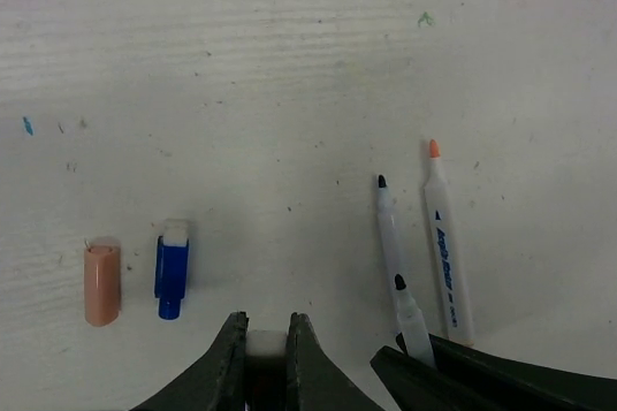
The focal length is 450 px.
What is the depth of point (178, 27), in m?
0.16
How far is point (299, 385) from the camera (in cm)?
8.7
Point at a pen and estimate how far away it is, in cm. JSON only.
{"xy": [412, 326], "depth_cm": 16.2}
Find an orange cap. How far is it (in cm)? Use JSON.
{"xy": [103, 294], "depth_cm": 17.4}
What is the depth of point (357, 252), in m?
0.21
